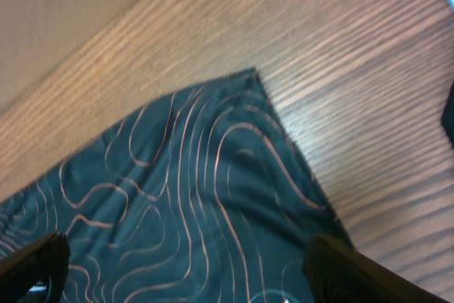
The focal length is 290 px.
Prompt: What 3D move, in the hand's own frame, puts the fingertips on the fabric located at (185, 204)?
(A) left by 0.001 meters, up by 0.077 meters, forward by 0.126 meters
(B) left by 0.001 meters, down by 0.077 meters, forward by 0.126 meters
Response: B

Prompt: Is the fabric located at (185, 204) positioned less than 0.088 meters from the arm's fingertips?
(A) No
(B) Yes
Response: A

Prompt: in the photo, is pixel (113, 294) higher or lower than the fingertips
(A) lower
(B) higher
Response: A

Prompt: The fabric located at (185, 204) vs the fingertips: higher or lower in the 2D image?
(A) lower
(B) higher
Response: B

